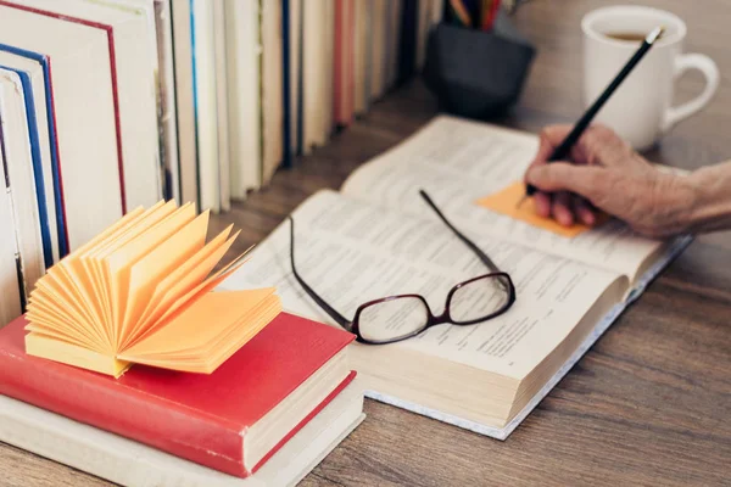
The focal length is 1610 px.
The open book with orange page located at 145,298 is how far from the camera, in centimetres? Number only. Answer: 93.5
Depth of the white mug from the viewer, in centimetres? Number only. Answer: 127.3
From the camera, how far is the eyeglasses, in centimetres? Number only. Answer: 104.7
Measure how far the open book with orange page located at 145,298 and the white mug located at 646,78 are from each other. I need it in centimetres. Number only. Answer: 51.3
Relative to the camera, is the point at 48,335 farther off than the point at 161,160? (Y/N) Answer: N.
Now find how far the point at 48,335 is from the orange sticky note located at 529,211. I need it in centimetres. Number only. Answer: 40.7
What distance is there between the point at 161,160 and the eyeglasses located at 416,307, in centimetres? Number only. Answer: 20.6
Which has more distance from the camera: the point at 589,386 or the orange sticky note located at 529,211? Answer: orange sticky note located at 529,211
